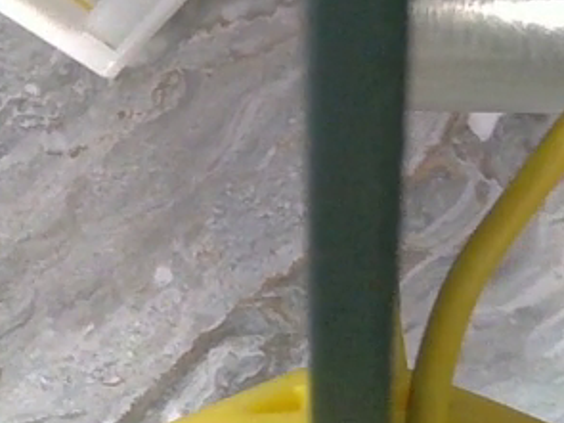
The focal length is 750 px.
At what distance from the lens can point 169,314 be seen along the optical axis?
1.277ft

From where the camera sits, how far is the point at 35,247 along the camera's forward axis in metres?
0.420

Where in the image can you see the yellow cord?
(538, 190)

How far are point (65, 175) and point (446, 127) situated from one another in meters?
0.206

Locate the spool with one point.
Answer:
[352, 46]

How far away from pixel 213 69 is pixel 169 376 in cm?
15.5

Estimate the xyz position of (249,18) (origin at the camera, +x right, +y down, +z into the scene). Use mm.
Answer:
(-16, -94, 361)

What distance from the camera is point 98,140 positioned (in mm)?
400

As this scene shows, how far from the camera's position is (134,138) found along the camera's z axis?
391mm

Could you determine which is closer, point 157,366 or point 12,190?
point 157,366

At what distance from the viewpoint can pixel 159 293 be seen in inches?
15.40

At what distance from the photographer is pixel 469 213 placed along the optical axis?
1.072 feet

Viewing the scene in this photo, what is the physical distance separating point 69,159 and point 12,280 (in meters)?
0.076

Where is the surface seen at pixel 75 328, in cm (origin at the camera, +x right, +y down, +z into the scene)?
(-10.8, 6.0, 41.2)

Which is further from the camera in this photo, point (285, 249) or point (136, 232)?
point (136, 232)

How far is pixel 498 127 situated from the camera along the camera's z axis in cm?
31.9

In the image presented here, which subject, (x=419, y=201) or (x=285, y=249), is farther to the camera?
(x=285, y=249)

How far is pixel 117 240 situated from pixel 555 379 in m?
0.223

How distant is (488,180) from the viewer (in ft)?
1.058
